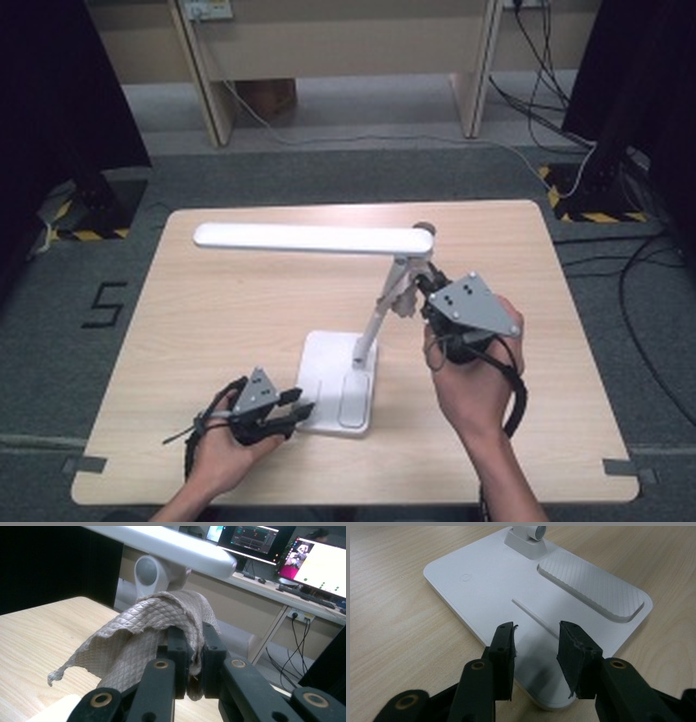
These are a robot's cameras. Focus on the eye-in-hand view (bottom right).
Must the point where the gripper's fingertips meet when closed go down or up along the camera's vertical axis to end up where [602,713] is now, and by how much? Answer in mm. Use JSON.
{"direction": "down", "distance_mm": 26}

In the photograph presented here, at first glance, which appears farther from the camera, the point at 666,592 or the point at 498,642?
the point at 666,592

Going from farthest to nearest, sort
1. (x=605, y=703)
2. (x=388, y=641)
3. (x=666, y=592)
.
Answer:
(x=666, y=592)
(x=388, y=641)
(x=605, y=703)

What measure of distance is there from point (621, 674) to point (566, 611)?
0.077 metres

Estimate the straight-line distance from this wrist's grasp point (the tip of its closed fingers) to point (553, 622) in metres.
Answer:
0.020

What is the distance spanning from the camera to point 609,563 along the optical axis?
197mm

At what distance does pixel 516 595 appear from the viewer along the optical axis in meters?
0.142

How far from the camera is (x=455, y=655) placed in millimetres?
125

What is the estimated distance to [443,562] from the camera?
0.550 ft

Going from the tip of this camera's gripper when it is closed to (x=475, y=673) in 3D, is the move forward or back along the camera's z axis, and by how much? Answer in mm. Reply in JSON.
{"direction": "back", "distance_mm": 50}

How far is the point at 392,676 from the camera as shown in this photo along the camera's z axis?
11.5 centimetres

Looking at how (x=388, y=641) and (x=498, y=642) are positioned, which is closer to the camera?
(x=498, y=642)

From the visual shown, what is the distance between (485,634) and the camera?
12.2 cm

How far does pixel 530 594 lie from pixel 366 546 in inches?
8.30

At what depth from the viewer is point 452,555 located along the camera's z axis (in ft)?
0.567

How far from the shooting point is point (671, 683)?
11.6cm

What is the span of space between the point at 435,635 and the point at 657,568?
233mm

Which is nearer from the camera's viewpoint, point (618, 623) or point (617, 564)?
point (618, 623)

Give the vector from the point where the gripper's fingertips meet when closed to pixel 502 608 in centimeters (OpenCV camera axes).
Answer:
(-2.5, -1.9, 2.1)

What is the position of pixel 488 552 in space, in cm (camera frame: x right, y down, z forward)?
(-3.4, -7.1, 17.5)

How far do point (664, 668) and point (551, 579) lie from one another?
0.105m

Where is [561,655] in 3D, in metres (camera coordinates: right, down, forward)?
(0.022, 0.018, 0.102)

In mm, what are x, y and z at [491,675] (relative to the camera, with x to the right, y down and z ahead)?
(-11, 18, 62)

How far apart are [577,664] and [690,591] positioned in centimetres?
17.7

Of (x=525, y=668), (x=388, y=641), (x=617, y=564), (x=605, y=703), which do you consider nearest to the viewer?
(x=605, y=703)

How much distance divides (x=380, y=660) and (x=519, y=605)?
0.345ft

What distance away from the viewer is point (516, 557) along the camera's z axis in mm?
170
